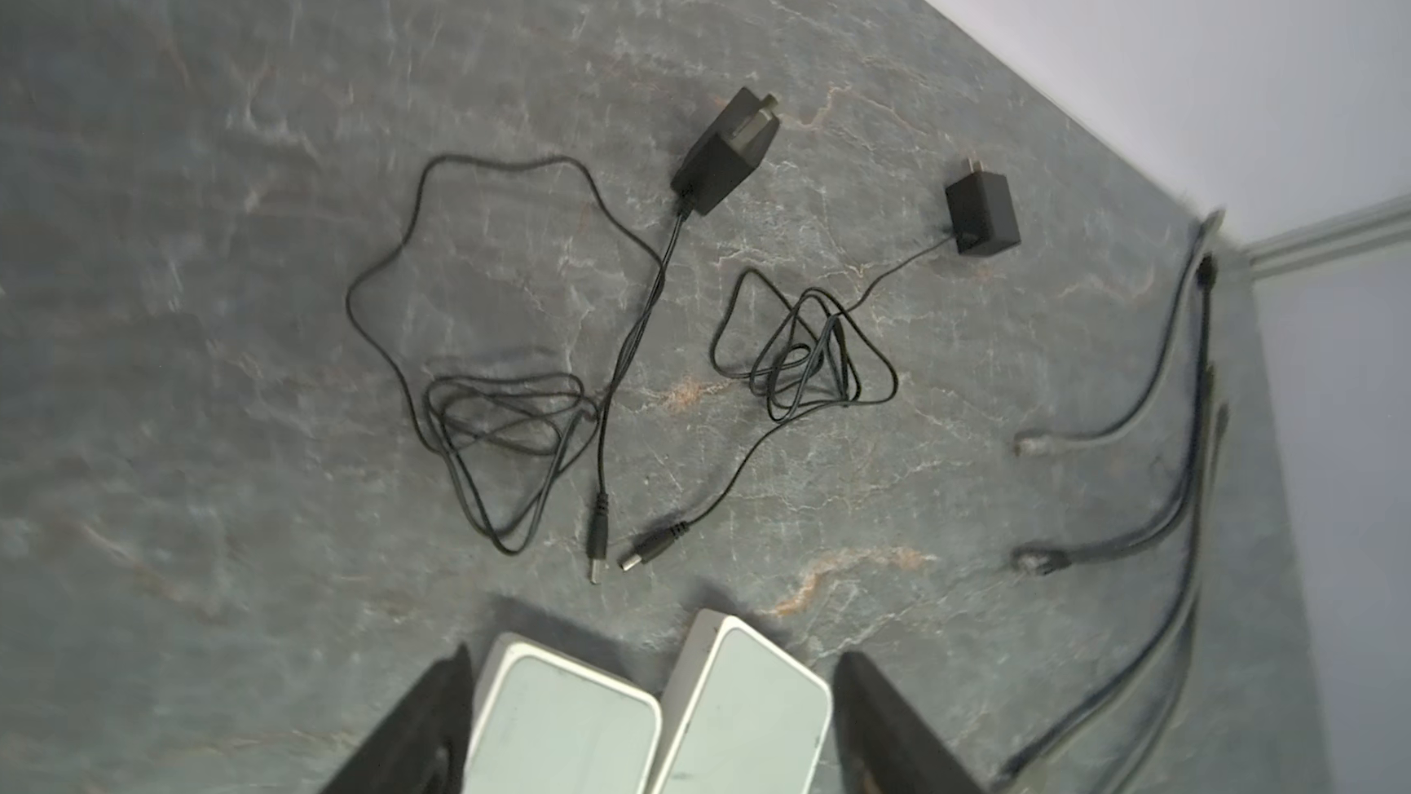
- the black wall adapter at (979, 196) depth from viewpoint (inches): 14.9
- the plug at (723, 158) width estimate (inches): 1.1
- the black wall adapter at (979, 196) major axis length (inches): 2.3
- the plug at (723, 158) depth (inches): 10.5
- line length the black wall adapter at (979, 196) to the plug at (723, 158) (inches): 8.8
